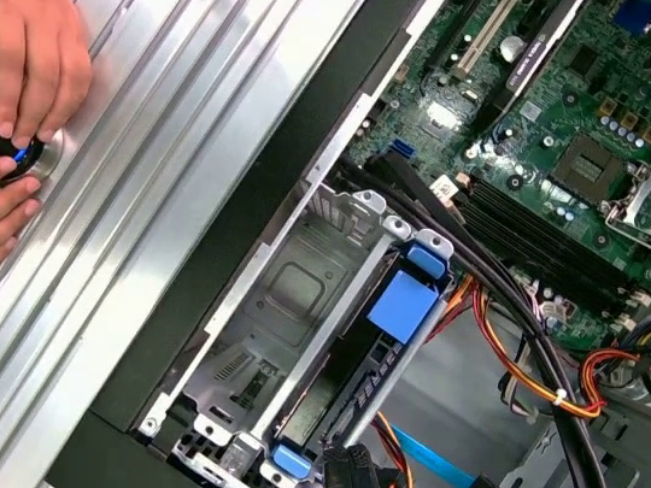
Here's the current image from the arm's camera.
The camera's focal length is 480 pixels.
Input: What's the z-distance of the disk at 357,371 from the camera, in metres?
Output: About 0.210 meters.
Input: Depth comparison between the point at 464,247 and the point at 125,312: which is farther?
Output: The point at 125,312.
Input: How far does the point at 492,335 lie from the point of view of this shot, in metres?
Output: About 0.275 meters.
Input: Estimate depth: the point at 51,336. Measure in metres.
Output: About 0.366 meters.
